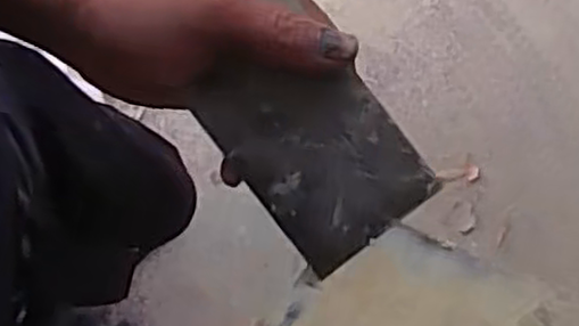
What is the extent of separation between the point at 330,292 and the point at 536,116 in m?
1.286

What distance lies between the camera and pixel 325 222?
1.299ft

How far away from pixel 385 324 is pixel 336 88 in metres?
0.110

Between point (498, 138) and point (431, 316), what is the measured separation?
4.204 ft

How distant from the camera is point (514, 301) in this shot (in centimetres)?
33.4

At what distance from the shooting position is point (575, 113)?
62.37 inches

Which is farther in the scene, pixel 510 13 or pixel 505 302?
pixel 510 13

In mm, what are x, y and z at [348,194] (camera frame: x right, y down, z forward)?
(28, 15, 394)

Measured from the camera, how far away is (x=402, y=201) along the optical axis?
1.295 feet

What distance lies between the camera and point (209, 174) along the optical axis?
1535 mm

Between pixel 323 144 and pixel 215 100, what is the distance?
55 mm

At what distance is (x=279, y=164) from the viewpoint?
0.392 meters

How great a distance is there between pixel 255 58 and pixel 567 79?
4.407 feet

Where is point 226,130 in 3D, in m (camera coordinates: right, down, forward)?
(-0.030, -0.016, 0.390)

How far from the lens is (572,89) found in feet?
5.222

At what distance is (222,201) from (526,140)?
0.596 m

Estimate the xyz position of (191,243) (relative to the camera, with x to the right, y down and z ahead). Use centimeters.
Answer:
(-17.6, 14.3, 149.5)

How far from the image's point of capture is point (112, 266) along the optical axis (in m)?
0.517

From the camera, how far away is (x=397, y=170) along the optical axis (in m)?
0.394
